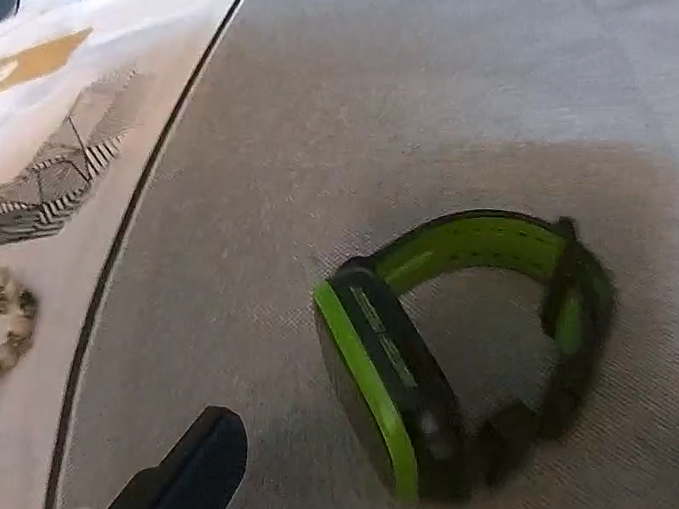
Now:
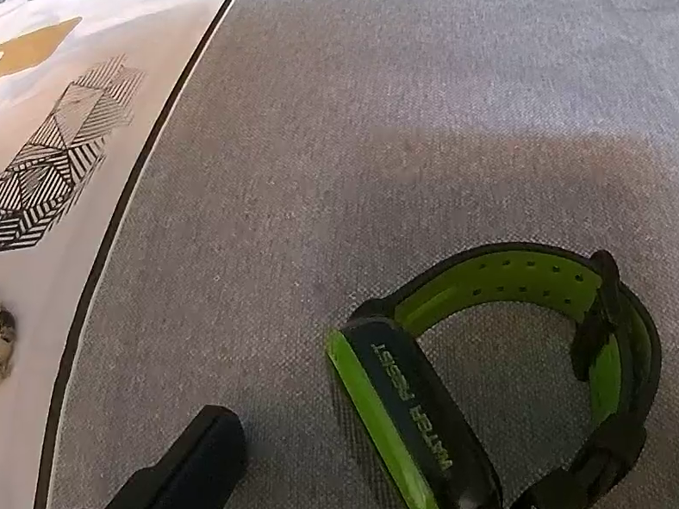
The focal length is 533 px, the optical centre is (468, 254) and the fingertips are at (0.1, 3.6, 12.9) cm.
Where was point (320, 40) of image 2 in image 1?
[316, 45]
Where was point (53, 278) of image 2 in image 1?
[73, 263]
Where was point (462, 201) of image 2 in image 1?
[445, 184]
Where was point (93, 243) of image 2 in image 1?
[109, 232]
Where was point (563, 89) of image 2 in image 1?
[539, 81]
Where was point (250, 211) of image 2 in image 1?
[253, 198]
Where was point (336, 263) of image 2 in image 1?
[329, 239]
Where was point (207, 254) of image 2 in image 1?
[215, 236]
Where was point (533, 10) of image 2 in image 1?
[514, 11]
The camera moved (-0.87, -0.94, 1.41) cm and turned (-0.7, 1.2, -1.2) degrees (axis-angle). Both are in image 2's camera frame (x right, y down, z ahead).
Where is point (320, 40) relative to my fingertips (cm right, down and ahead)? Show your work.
Match in image 1: (316, 45)
Lens distortion: too large to triangulate
Depth by eye ≈ 21.0 cm
Right of the camera ≈ -6.4 cm
Down from the camera ≈ -9.2 cm
From the fingertips = (right, down, depth) - fingertips = (-6.4, -9.2, 21.0) - (0.1, 3.6, 12.9) = (-6.5, -12.8, 8.1) cm
Would the fingertips close on that exact spot? no
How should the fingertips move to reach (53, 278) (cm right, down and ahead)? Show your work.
Match in image 1: (73, 263)
Lens distortion: too large to triangulate
Depth by eye ≈ 13.7 cm
Right of the camera ≈ -13.8 cm
Down from the camera ≈ 0.8 cm
From the fingertips = (right, down, depth) - fingertips = (-13.8, 0.8, 13.7) - (0.1, 3.6, 12.9) = (-13.9, -2.8, 0.8) cm
Would the fingertips close on that exact spot? no
